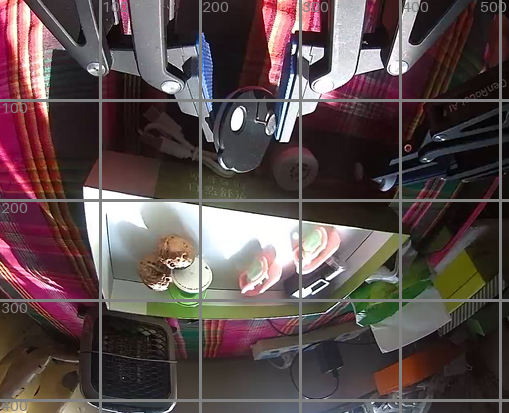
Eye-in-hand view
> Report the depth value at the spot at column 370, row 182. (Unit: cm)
18.9
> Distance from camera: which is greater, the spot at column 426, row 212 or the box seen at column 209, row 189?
spot at column 426, row 212
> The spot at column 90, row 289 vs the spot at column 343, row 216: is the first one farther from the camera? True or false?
true
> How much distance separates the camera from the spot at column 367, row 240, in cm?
23.4
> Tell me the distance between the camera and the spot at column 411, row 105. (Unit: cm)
14.4
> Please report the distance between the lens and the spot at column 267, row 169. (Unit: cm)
15.7
